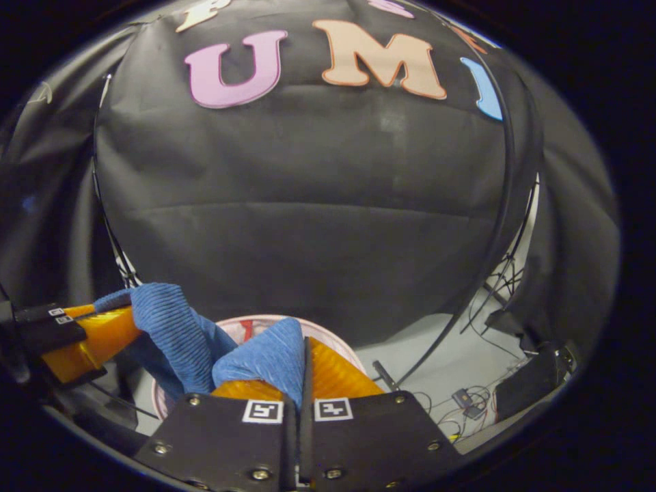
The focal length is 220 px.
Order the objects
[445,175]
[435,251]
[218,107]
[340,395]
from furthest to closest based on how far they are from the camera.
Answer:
[435,251] > [445,175] > [218,107] > [340,395]

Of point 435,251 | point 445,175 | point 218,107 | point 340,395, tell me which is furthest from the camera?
point 435,251

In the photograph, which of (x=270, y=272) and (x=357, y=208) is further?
(x=270, y=272)

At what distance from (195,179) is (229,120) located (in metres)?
0.192

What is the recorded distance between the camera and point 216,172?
0.460 m

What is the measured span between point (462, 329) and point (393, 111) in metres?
1.304

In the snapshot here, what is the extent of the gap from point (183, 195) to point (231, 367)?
0.549 metres

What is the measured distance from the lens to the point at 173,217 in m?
0.486

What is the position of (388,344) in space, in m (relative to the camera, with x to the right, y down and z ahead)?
(0.342, 0.585, 1.034)

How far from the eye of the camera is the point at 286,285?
629 millimetres

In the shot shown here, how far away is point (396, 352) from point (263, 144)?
3.850ft

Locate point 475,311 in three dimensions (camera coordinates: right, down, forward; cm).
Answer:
(100.1, 46.7, 114.5)

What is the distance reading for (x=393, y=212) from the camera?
1.776ft

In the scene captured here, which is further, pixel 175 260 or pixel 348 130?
pixel 175 260

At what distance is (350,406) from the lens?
6.1cm

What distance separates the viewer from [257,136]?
1.421ft

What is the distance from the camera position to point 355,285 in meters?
0.654

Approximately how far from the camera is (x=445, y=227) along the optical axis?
581 mm

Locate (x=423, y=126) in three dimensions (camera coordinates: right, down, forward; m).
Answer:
(0.256, -0.340, 0.442)

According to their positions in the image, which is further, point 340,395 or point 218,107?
point 218,107

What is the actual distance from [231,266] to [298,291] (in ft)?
0.717

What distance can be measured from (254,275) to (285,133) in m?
0.445

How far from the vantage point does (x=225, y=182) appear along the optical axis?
0.473 metres
